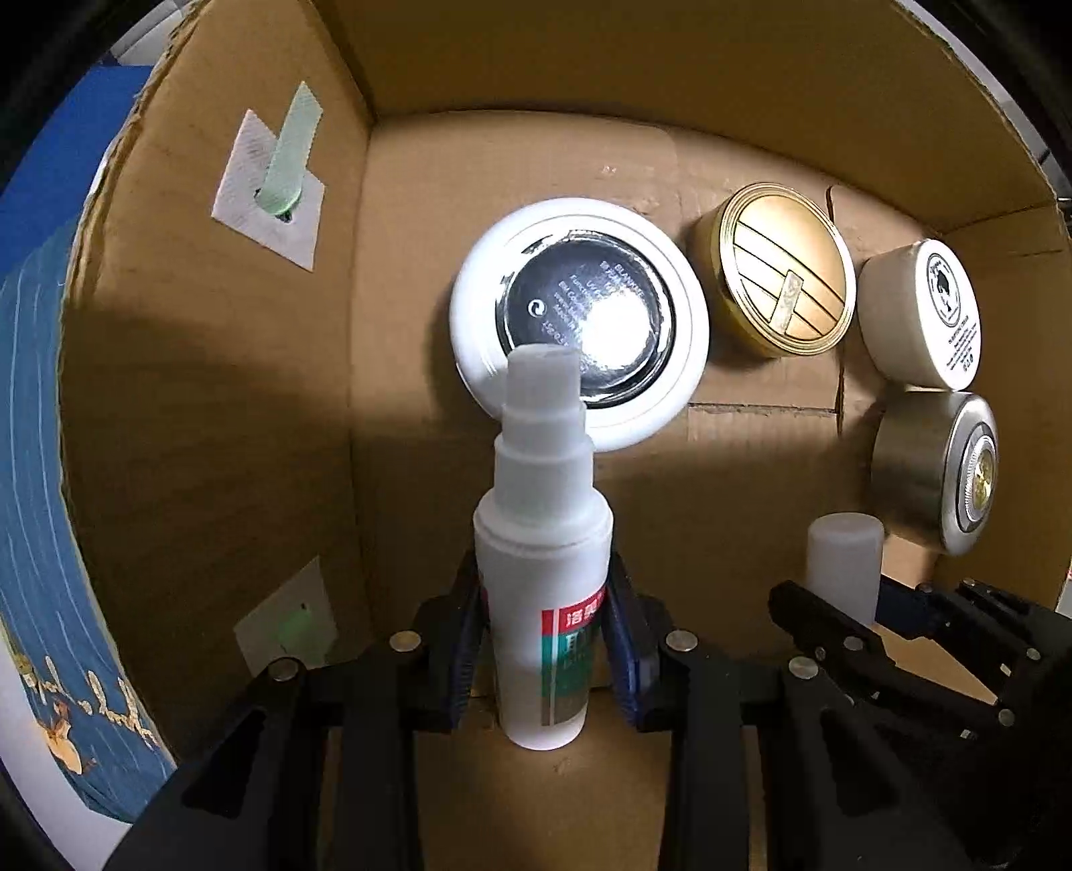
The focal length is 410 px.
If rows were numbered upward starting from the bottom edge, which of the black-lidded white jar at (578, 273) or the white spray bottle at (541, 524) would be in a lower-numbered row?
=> the white spray bottle
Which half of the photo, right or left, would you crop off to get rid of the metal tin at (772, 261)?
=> right
